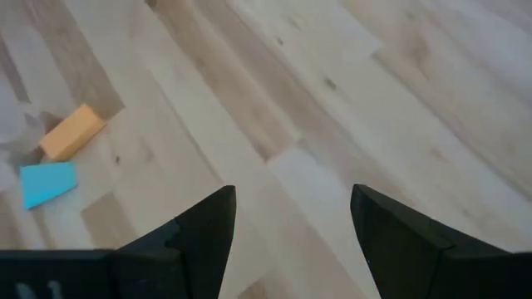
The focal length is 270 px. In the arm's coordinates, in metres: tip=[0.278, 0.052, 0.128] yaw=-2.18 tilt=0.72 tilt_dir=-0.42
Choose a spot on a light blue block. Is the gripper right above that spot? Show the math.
Light blue block: pixel (48, 183)
Spot straight below the gripper: (307, 225)
Error right in the image ≈ -0.249 m
Error up in the image ≈ 0.040 m
Image right, in the arm's axes = (cos(yaw), sin(yaw)) = (cos(-2.18), sin(-2.18)) = (-0.572, -0.820)
Image up, in the arm's axes = (-sin(yaw), cos(yaw)) = (0.820, -0.572)
Move = error right × image right + error up × image up = -0.249 × (-0.572, -0.820) + 0.040 × (0.820, -0.572) = (0.175, 0.181) m
New position = tip + move = (0.278, 0.052) + (0.175, 0.181) = (0.453, 0.233) m
Distance to move = √(0.175² + 0.181²) = 0.252 m
Lined up (within 0.02 m)? 0.252 ≥ 0.02, so no
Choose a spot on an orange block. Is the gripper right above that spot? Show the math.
Orange block: pixel (74, 132)
Spot straight below the gripper: (307, 225)
Error right in the image ≈ -0.234 m
Error up in the image ≈ 0.093 m
Image right, in the arm's axes = (cos(yaw), sin(yaw)) = (cos(-2.18), sin(-2.18)) = (-0.572, -0.820)
Image up, in the arm's axes = (-sin(yaw), cos(yaw)) = (0.820, -0.572)
Move = error right × image right + error up × image up = -0.234 × (-0.572, -0.820) + 0.093 × (0.820, -0.572) = (0.210, 0.139) m
New position = tip + move = (0.278, 0.052) + (0.210, 0.139) = (0.488, 0.191) m
Distance to move = √(0.210² + 0.139²) = 0.252 m
Lined up (within 0.02 m)? 0.252 ≥ 0.02, so no
